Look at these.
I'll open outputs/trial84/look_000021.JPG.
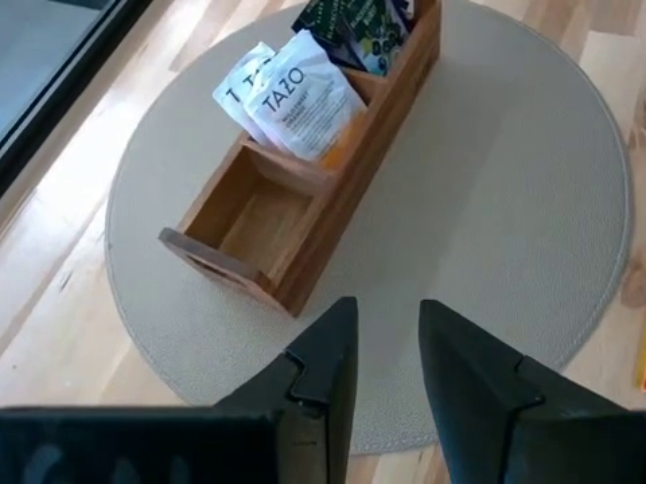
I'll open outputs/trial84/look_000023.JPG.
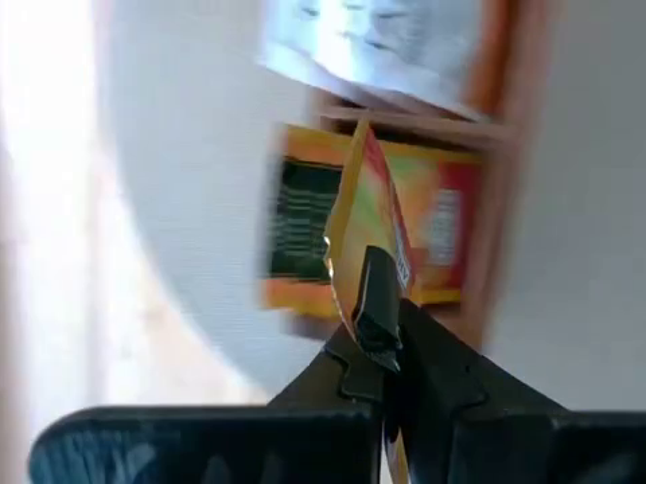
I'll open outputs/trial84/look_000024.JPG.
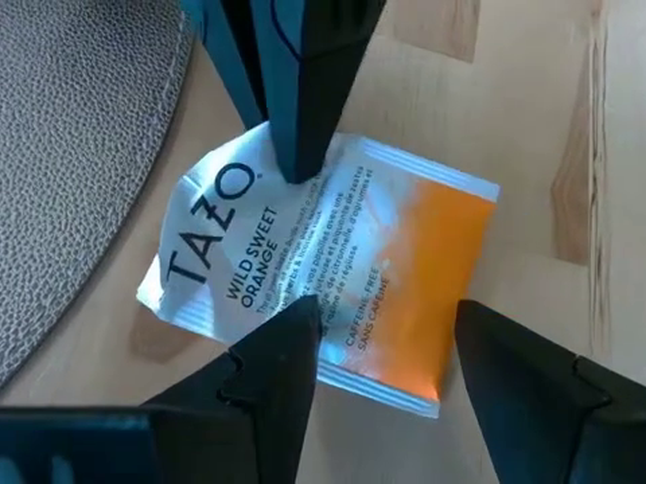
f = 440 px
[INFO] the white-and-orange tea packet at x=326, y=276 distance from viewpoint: 108 millimetres.
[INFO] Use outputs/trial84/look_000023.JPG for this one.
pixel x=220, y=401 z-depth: 244 millimetres.
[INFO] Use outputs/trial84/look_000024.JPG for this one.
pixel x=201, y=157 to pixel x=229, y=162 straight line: 14 millimetres.
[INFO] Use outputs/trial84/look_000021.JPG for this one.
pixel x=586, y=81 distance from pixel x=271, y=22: 275 millimetres.
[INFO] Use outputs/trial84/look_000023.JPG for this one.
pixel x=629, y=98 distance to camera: 176 millimetres.
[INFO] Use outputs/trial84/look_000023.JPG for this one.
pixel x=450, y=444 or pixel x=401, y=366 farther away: Pixel x=401, y=366.
